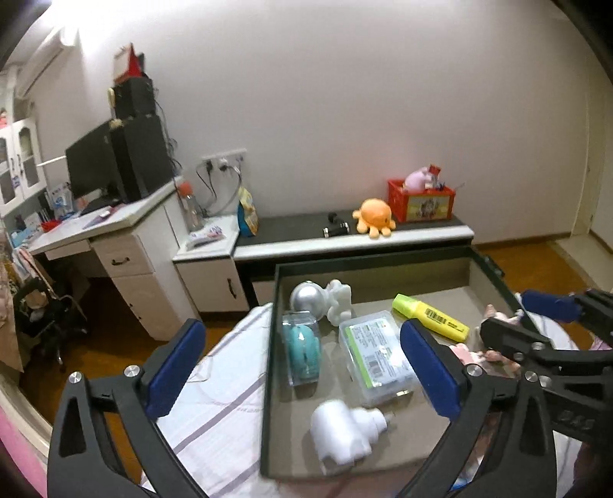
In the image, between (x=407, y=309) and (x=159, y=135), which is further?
(x=159, y=135)

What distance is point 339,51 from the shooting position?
80.6 cm

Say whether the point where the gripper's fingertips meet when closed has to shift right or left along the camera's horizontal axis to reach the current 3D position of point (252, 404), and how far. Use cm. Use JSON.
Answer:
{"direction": "left", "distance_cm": 4.7}

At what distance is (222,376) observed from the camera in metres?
0.219

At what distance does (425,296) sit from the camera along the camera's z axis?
283mm

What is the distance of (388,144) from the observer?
1071 millimetres

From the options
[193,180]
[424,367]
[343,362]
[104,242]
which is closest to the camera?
[424,367]

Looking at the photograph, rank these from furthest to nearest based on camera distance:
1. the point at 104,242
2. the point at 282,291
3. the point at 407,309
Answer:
the point at 104,242
the point at 282,291
the point at 407,309

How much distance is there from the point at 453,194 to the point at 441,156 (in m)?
0.271

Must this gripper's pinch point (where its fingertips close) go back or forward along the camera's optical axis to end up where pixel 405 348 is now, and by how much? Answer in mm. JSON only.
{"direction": "back", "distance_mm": 34}

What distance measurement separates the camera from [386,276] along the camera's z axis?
0.935 ft

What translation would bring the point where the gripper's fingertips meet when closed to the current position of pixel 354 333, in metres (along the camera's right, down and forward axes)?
(0.052, 0.044, 0.084)

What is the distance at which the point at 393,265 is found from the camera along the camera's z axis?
281 millimetres

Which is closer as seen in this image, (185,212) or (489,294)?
(489,294)

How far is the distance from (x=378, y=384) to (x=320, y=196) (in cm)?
113.2

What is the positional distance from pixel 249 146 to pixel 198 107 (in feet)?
1.138

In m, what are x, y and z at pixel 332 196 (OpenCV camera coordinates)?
(0.169, -0.296, 1.226)

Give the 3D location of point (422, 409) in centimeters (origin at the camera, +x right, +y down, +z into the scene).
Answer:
(11.2, 14.6, 16.1)

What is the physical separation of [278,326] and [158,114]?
124.9 centimetres

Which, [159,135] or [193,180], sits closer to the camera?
[159,135]

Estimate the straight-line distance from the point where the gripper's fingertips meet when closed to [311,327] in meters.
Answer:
0.087

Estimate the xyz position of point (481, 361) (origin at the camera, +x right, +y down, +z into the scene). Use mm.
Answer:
(176, 106, 161)

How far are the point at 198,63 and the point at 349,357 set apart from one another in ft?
4.286

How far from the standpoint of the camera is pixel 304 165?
3.710 feet

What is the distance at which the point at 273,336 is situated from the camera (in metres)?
0.202

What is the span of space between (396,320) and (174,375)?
250 mm

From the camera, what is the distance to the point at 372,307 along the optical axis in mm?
282
